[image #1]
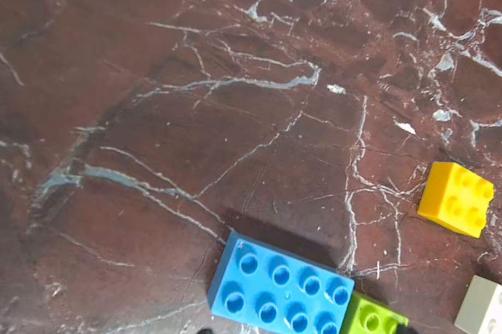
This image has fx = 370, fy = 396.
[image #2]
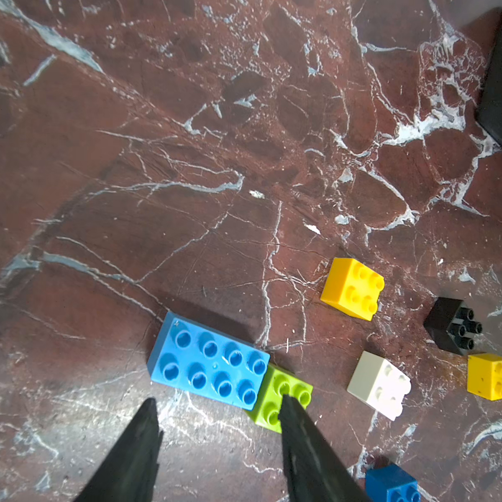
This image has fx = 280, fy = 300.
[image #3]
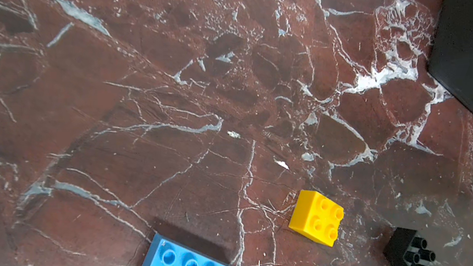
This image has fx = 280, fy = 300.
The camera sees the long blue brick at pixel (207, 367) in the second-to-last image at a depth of 6.0 inches.
